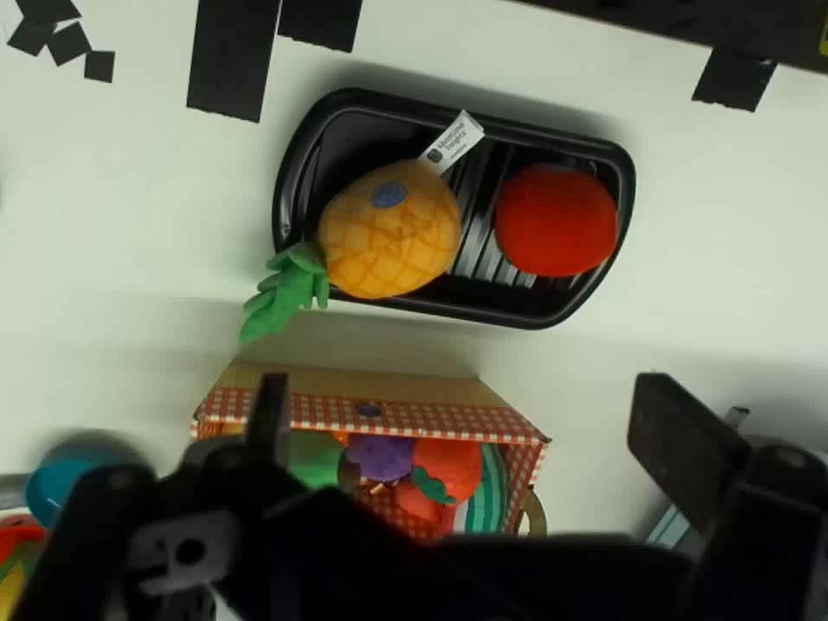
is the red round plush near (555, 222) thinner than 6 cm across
nope
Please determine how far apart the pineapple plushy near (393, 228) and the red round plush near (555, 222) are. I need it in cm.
10.7
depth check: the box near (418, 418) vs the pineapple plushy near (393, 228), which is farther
box
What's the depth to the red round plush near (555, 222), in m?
0.412
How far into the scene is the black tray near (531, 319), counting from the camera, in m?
0.501
